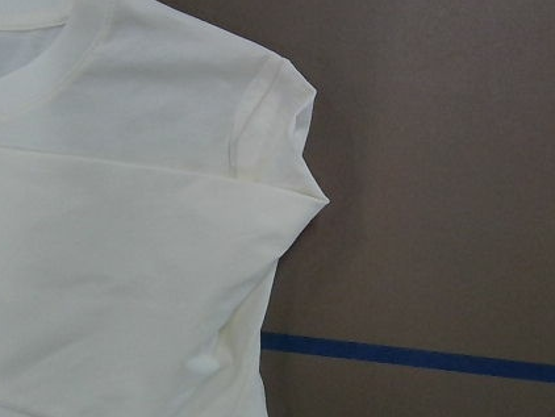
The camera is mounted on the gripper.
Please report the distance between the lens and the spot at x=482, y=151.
35.2 cm
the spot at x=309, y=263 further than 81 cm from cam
nope
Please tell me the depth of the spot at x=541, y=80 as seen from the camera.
35.3 cm
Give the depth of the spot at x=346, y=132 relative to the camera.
35.8 cm
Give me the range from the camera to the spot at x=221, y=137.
36.2 cm
